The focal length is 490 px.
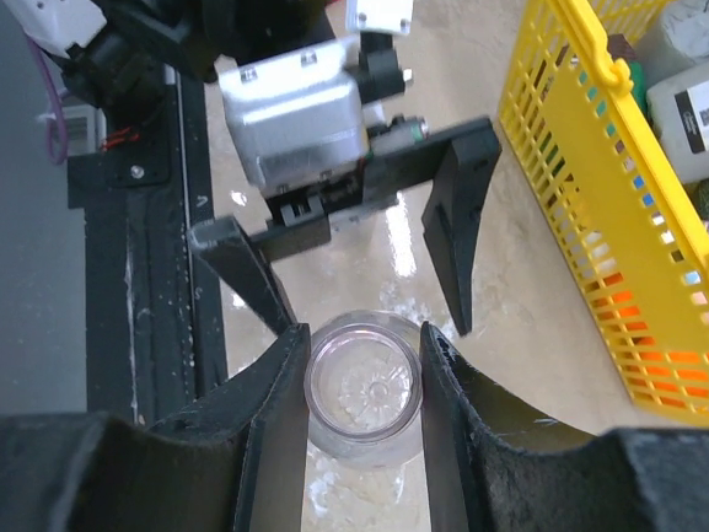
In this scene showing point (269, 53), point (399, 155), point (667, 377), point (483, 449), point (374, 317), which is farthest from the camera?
point (667, 377)

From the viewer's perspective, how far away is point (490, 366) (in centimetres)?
51.6

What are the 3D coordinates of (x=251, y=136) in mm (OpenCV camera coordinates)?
(-32, -40, 150)

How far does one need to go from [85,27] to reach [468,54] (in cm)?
42.7

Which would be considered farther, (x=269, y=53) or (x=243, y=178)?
(x=243, y=178)

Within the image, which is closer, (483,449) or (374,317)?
(483,449)

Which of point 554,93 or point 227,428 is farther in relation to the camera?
point 554,93

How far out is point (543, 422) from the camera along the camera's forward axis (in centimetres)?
7.5

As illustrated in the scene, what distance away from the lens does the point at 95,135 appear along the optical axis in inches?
22.74

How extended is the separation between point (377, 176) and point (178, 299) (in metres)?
0.38

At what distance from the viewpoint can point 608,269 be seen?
17.61 inches

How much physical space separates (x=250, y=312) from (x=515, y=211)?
1.064 ft

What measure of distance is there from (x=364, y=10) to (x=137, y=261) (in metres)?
0.46

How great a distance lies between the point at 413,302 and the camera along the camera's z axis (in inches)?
21.01

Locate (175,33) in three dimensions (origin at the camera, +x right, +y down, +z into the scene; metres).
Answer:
(-0.094, -0.121, 0.257)

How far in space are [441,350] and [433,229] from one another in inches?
6.10

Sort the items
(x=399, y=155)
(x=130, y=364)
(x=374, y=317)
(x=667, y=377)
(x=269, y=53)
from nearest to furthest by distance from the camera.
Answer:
(x=374, y=317)
(x=399, y=155)
(x=269, y=53)
(x=667, y=377)
(x=130, y=364)

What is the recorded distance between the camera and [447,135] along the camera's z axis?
203 millimetres

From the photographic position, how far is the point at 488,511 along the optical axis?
0.202 ft

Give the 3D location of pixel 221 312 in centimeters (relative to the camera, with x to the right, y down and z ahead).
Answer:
(-14.5, 5.1, 53.2)

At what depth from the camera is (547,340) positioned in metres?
0.52

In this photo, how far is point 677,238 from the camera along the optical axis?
318 millimetres

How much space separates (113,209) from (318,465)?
1.188 feet
